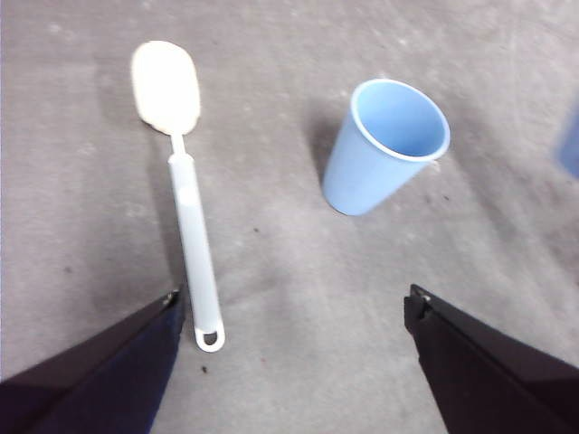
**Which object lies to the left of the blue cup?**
A white long utensil

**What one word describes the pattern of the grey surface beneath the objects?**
Speckled

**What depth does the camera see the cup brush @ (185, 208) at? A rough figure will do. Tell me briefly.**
Roughly 33 cm.

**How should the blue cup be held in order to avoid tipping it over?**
Grip its sides, keeping it upright

